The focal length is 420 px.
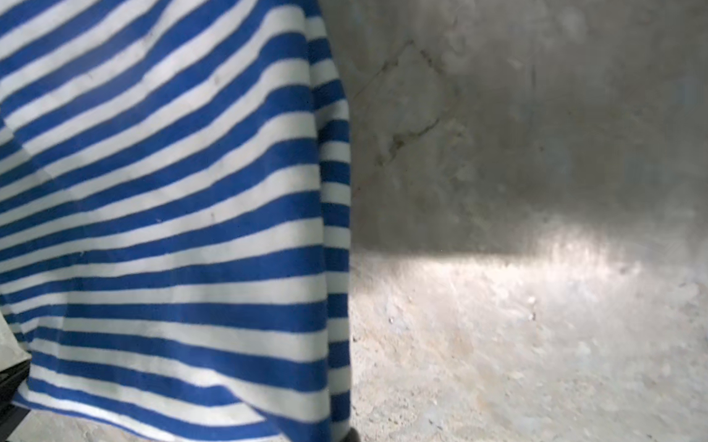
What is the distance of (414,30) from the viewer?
0.10 metres

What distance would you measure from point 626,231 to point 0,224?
9.05 inches

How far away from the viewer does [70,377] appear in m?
0.17

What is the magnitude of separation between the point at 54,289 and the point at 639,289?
0.693ft

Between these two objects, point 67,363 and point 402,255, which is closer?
point 402,255

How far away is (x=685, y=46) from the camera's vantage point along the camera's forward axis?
0.269ft

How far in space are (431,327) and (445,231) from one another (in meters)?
0.03

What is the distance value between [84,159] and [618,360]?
0.539 feet

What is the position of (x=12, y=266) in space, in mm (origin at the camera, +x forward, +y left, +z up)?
(185, 162, -20)

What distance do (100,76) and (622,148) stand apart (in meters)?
0.13

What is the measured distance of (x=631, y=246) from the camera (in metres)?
0.10

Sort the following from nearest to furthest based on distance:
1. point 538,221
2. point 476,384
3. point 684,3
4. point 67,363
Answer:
point 684,3 → point 538,221 → point 476,384 → point 67,363

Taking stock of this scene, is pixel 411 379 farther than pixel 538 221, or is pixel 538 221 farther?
pixel 411 379

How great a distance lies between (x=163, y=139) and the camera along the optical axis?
113 millimetres

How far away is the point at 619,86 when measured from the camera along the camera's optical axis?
88 mm

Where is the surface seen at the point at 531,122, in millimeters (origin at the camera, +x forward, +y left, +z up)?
(96, -39, 21)

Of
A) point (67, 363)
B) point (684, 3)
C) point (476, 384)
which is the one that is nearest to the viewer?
point (684, 3)

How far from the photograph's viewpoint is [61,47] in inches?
4.48

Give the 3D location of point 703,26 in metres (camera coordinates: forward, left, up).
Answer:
(0.080, -0.063, 0.033)

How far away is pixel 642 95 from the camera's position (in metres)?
0.09

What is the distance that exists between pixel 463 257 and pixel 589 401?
2.07 inches

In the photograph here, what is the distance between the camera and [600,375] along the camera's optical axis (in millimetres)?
118

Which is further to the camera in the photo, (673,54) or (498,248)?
(498,248)
